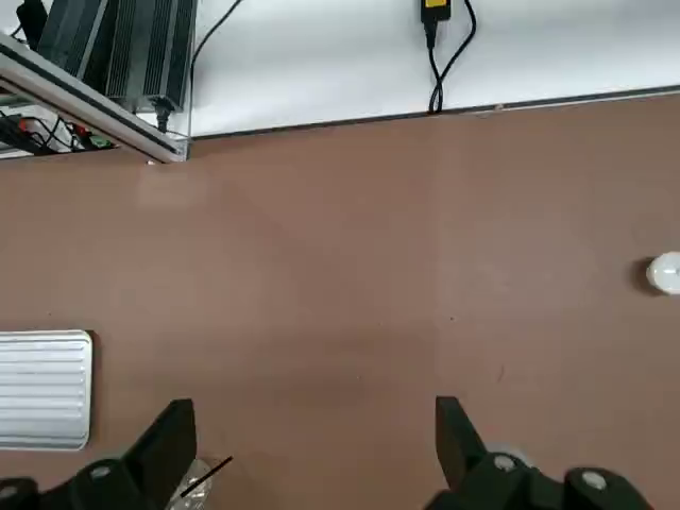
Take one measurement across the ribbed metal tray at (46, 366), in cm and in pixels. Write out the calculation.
Real size ≈ 19.9 cm
Opposite edges: (46, 330), (46, 448)
Apparent size = 448 - 330 = 118 px
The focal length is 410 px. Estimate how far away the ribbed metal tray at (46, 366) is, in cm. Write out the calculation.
Distance = focal length * real size / apparent size = 410 * 19.9 / 118 = 69.1 cm
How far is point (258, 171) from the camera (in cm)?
67.4
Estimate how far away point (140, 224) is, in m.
0.713
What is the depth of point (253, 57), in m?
0.711
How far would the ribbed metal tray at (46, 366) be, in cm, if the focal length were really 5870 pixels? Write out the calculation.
Distance = focal length * real size / apparent size = 5870 * 19.9 / 118 = 989.9 cm
